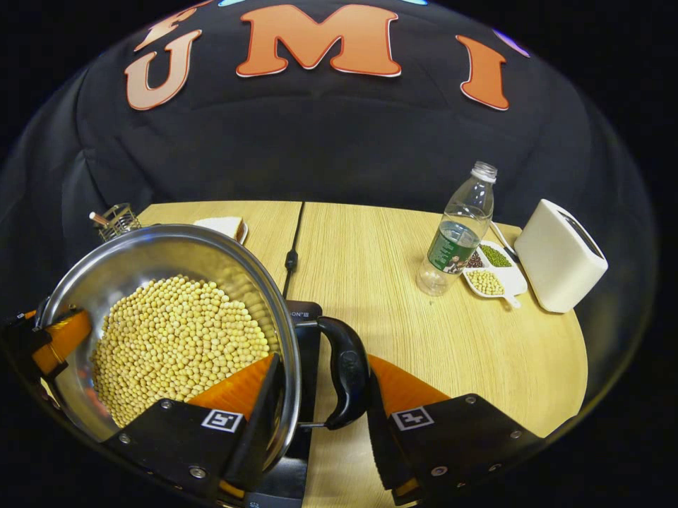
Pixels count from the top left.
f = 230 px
Along the camera's viewing axis, the surface at (200, 204) is 49.1 centimeters out.
Looking at the surface at (233, 206) and the surface at (266, 100), the one further back is the surface at (233, 206).
Measured from the camera, the surface at (381, 136) sits behind the surface at (366, 319) by 16.6 centimeters.
From the camera's viewpoint, the closer of the surface at (178, 190) and the surface at (203, 268) is the surface at (203, 268).
